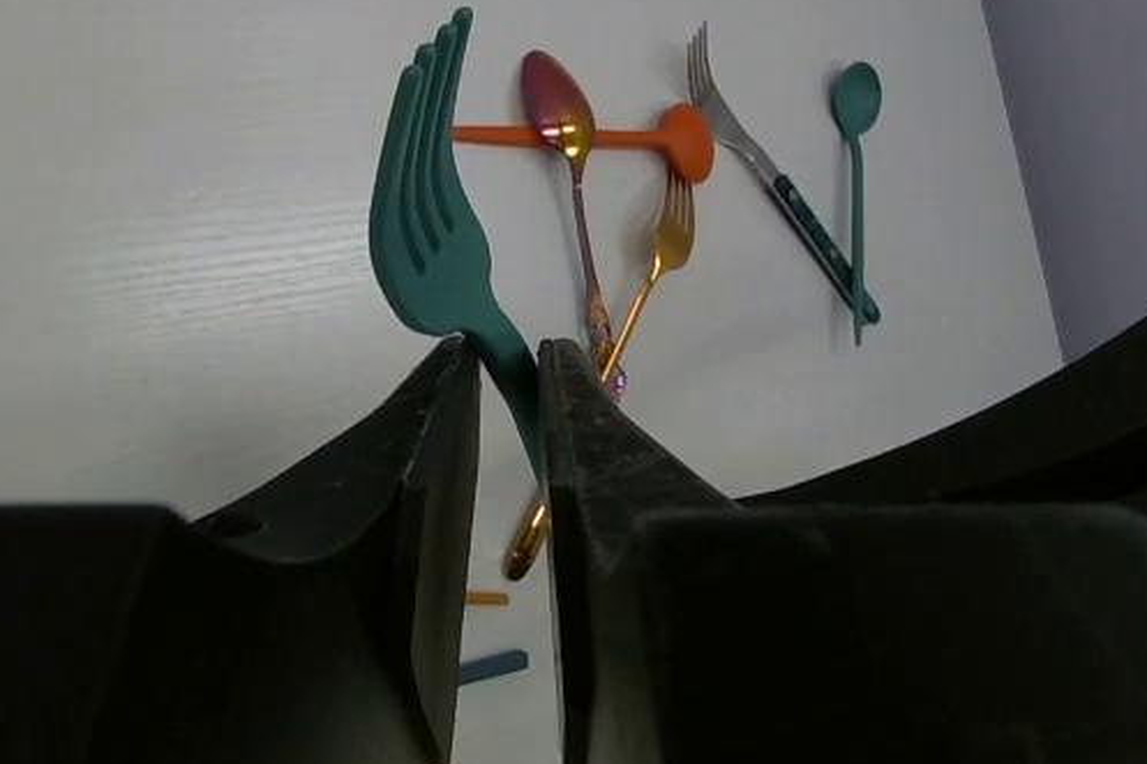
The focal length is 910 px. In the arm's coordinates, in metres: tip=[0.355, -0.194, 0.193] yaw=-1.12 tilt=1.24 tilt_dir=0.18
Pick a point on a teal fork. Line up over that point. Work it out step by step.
Teal fork: at (430, 248)
Spot straight below the gripper: (506, 353)
Offset right in the picture ≈ -0.022 m
Offset up in the picture ≈ 0.012 m
Picture right, in the arm's axes = (cos(yaw), sin(yaw)) = (cos(-1.12), sin(-1.12)) = (0.436, -0.900)
Picture up, in the arm's axes = (-sin(yaw), cos(yaw)) = (0.900, 0.436)
Move = offset right × picture right + offset up × picture up = -0.022 × (0.436, -0.900) + 0.012 × (0.900, 0.436) = (0.001, 0.025) m
Target = tip + move = (0.355, -0.194) + (0.001, 0.025) = (0.356, -0.169) m
Distance to move = √(0.001² + 0.025²) = 0.025 m
Lined up before moving (within 0.02 m)? 0.025 ≥ 0.02, so no
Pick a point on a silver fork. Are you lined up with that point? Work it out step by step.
Silver fork: at (707, 98)
Spot straight below the gripper: (506, 353)
Offset right in the picture ≈ 0.247 m
Offset up in the picture ≈ 0.175 m
Picture right, in the arm's axes = (cos(yaw), sin(yaw)) = (cos(-1.12), sin(-1.12)) = (0.436, -0.900)
Picture up, in the arm's axes = (-sin(yaw), cos(yaw)) = (0.900, 0.436)
Move = offset right × picture right + offset up × picture up = 0.247 × (0.436, -0.900) + 0.175 × (0.900, 0.436) = (0.265, -0.146) m
Target = tip + move = (0.355, -0.194) + (0.265, -0.146) = (0.620, -0.340) m
Distance to move = √(0.265² + (-0.146)²) = 0.303 m
Lined up (within 0.02 m)? 0.303 ≥ 0.02, so no
